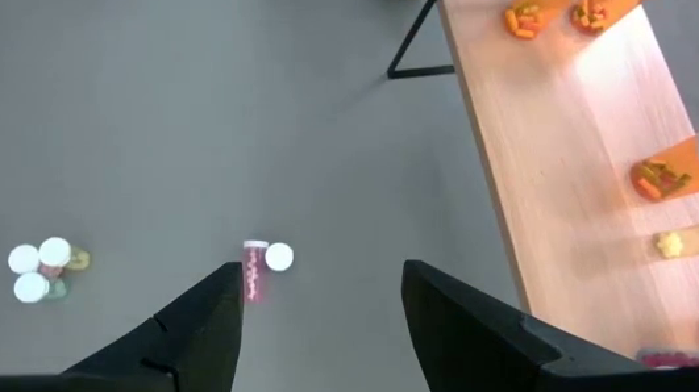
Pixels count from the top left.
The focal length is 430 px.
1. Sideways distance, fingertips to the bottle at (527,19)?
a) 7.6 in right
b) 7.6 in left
a) 7.6 in right
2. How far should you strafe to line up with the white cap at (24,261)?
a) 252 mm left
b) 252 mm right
a) 252 mm left
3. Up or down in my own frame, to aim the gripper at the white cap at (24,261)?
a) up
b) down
b) down
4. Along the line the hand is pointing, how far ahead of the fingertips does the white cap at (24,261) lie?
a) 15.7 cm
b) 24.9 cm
b) 24.9 cm
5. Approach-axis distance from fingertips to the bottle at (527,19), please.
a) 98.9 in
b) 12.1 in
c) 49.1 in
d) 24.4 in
b) 12.1 in
